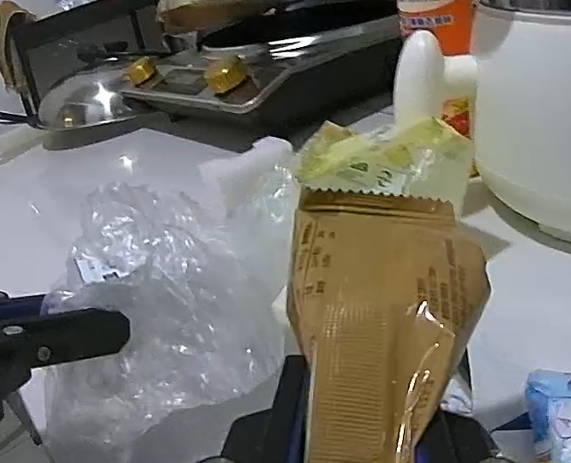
**Depth to point x=25, y=366, please.
a. 6.0 in
b. 10.4 in**
a

**does the camera sit more than 2.9 in from point x=308, y=248
a. Yes
b. No**
a

**which one is more distant point x=279, y=146 or point x=139, y=175
a. point x=279, y=146
b. point x=139, y=175**
b

